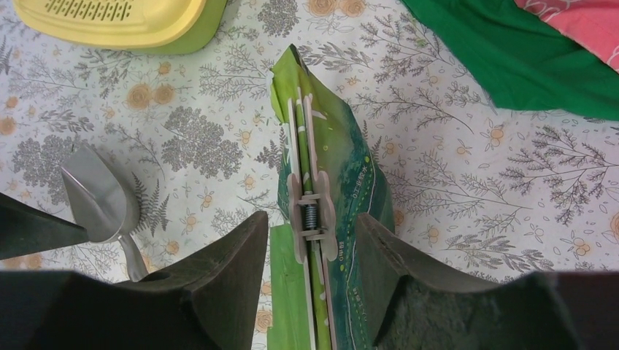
Compared with the fingertips, the green cloth at [536, 71] sits off to the side by 229 mm right.
The distance separating the metal scoop from the fingertips is 400 mm.
Moving straight along its axis, the tool tip reaches the level of the green cloth at [536, 71] after 208 mm.
